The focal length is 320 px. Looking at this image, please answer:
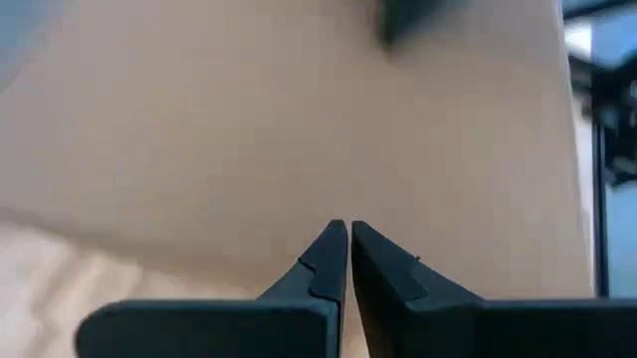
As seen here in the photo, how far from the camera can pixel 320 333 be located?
0.116 feet

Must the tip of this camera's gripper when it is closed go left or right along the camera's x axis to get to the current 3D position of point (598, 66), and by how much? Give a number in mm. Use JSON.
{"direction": "right", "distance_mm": 428}

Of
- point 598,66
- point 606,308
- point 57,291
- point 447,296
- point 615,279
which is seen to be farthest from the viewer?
point 598,66

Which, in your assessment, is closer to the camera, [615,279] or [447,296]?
[447,296]

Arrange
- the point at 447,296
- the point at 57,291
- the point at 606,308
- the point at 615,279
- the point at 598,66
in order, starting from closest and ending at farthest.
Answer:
the point at 606,308 → the point at 447,296 → the point at 57,291 → the point at 615,279 → the point at 598,66

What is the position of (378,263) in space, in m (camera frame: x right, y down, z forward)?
(0.013, 0.019, 0.075)

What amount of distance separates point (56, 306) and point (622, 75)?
0.805 meters

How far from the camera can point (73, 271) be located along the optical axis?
34.5cm

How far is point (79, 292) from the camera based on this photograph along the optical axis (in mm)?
339

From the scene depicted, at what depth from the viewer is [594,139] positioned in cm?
49.3

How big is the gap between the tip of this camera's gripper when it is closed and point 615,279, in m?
0.494

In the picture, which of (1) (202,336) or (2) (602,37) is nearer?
(1) (202,336)

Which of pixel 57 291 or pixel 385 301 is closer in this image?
pixel 385 301

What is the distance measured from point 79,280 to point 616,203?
2.287ft

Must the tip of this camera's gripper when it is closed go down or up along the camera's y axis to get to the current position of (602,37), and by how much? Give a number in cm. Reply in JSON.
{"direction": "up", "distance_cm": 25.6}

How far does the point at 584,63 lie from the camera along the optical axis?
20.03 inches

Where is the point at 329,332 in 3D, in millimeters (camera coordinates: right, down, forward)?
(1, 17, 36)

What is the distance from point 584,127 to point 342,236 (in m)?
0.581

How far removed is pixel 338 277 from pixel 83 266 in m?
0.392

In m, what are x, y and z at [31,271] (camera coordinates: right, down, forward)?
(-0.309, 0.096, 0.340)

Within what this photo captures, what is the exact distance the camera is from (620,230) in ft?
1.451

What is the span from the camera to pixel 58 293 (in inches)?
13.23

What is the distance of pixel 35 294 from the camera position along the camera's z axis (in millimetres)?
333

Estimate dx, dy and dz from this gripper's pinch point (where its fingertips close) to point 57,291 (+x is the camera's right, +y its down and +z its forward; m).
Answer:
(-0.289, 0.097, 0.227)

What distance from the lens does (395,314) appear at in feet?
0.204

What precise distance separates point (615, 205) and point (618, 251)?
68 mm

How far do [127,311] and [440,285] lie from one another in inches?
2.12
